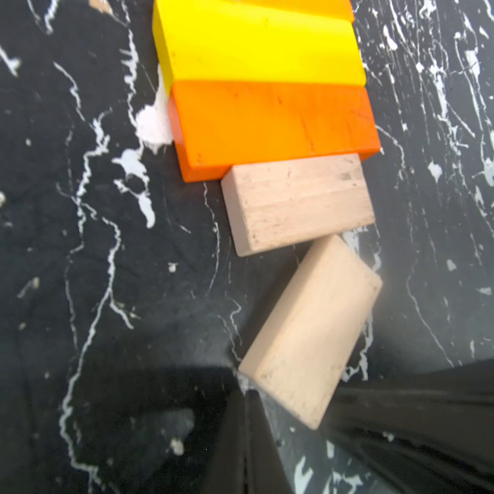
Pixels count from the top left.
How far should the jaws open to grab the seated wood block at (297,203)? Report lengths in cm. Side to side, the width of the seated wood block at (297,203) is about 2.8 centimetres.
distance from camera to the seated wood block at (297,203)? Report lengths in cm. The seated wood block at (297,203) sits 10.3 centimetres from the camera.
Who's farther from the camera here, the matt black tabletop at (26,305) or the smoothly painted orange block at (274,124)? Out of the matt black tabletop at (26,305) and the smoothly painted orange block at (274,124), the one further from the camera is the smoothly painted orange block.
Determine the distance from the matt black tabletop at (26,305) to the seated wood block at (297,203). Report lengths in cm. The segment joining the matt black tabletop at (26,305) and the seated wood block at (297,203) has a length of 9.0 centimetres.
